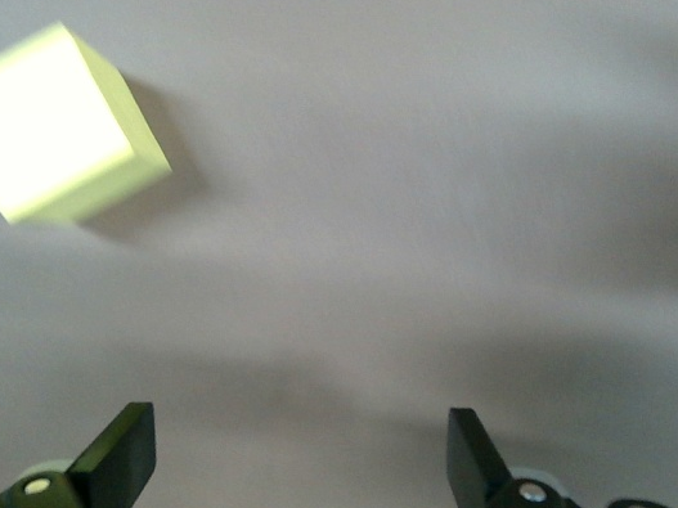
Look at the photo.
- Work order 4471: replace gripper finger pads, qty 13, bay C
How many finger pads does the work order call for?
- The work order calls for 13 finger pads.
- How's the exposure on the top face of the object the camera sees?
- Overexposed, nearly pure white.
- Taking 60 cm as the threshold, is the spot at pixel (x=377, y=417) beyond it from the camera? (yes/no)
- no
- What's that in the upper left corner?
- It's a pale yellow block, partly cut off by the frame edge.
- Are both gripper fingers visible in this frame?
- Yes, both fingers show along the bottom edge.
